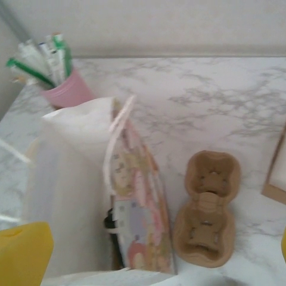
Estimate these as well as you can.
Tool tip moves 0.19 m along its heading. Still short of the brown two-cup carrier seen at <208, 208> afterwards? yes
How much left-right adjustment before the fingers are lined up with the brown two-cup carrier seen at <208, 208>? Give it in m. right: 0.075 m
